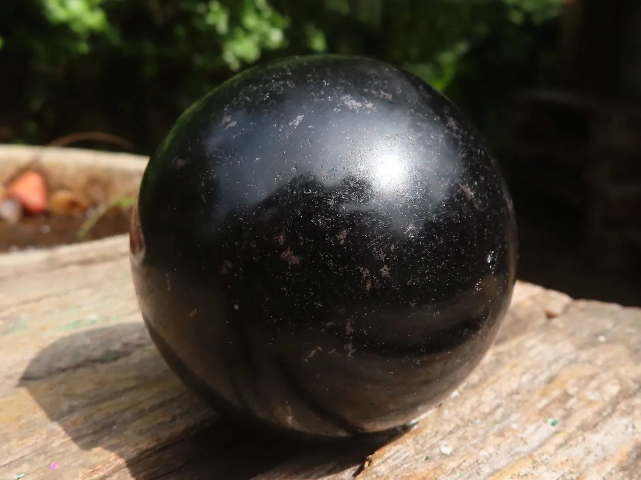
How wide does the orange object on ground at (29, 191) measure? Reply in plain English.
From the image, the width of the orange object on ground at (29, 191) is estimated at 2.4 cm.

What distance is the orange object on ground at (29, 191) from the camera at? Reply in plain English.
The orange object on ground at (29, 191) lies at roughly 52.8 cm from the camera.

